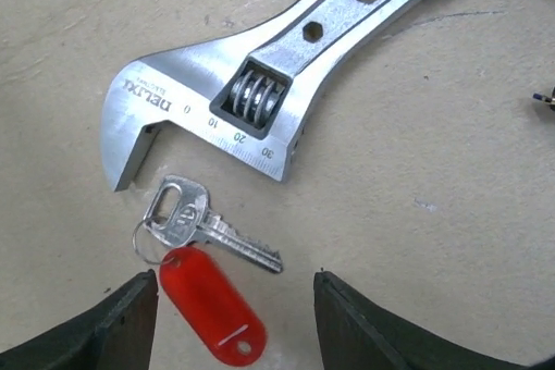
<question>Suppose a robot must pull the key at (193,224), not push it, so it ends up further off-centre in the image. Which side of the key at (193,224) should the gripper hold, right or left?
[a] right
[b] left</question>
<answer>[b] left</answer>
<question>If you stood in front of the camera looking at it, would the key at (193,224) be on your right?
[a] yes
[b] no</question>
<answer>[a] yes</answer>
